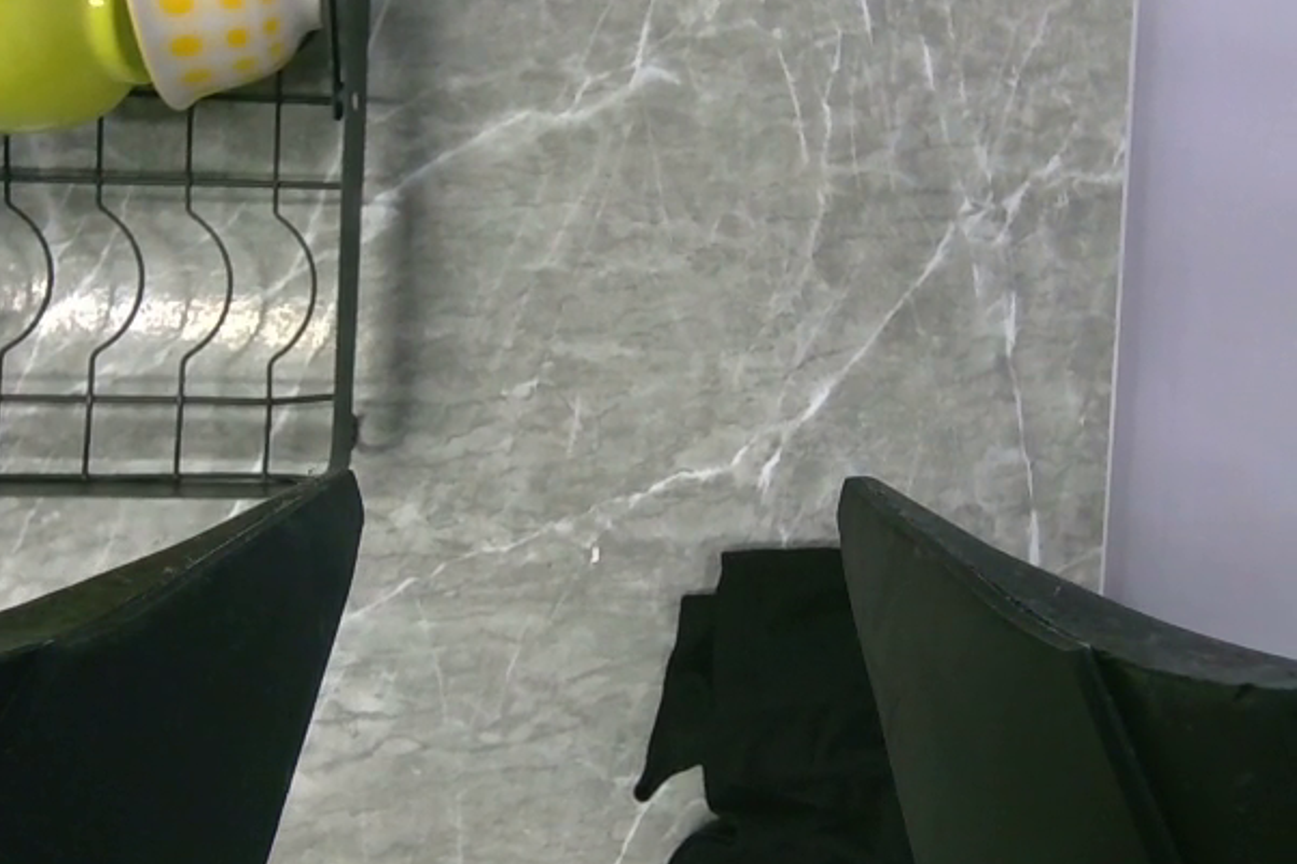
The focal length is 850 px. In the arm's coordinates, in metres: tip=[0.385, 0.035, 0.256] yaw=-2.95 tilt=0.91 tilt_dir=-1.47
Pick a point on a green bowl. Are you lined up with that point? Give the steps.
Green bowl: at (26, 31)
Where the gripper would land if lowered vertically: (555, 443)
Gap right in the picture ≈ -0.175 m
Gap up in the picture ≈ 0.138 m
Picture right, in the arm's axes = (cos(yaw), sin(yaw)) = (cos(-2.95), sin(-2.95)) = (-0.982, -0.190)
Picture up, in the arm's axes = (-sin(yaw), cos(yaw)) = (0.190, -0.982)
Move = gap right × picture right + gap up × picture up = -0.175 × (-0.982, -0.190) + 0.138 × (0.190, -0.982) = (0.198, -0.102) m
Target = tip + move = (0.385, 0.035) + (0.198, -0.102) = (0.583, -0.067) m
Distance to move = √(0.198² + (-0.102)²) = 0.223 m
Lined up (within 0.02 m)? 0.223 ≥ 0.02, so no
